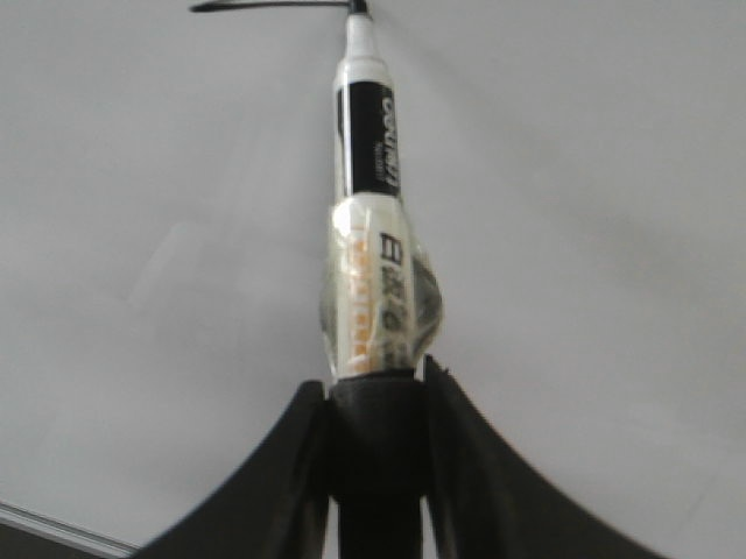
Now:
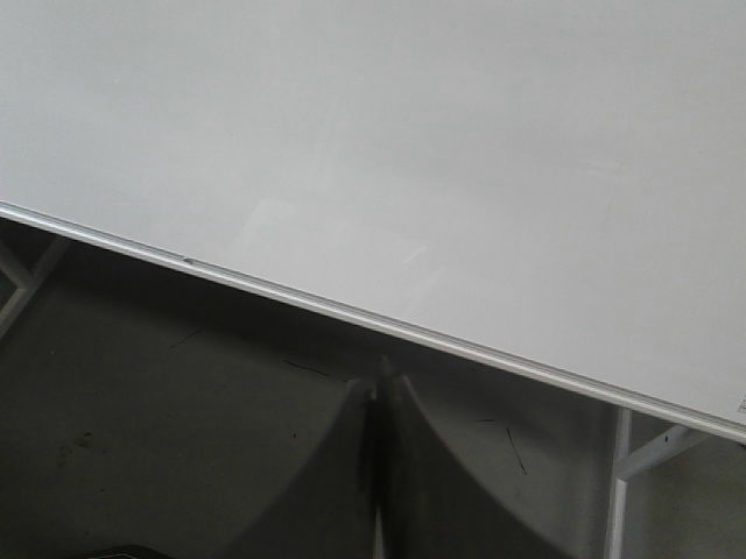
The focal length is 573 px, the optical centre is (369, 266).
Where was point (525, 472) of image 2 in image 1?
out of view
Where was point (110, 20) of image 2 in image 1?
out of view
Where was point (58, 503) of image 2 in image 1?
out of view
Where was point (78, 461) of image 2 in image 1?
out of view
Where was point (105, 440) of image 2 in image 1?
out of view
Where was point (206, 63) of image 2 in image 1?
out of view
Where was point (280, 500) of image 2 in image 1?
on the gripper
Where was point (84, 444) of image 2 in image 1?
out of view
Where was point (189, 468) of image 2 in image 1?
out of view
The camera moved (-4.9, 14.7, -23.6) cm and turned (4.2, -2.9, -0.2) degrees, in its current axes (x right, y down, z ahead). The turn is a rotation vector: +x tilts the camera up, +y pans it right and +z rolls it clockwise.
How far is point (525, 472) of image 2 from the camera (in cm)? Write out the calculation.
Match in image 1: out of view, so can't triangulate
Depth ≈ 108.8 cm
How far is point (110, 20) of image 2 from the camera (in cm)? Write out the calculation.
Match in image 1: out of view, so can't triangulate
Depth ≈ 46.5 cm
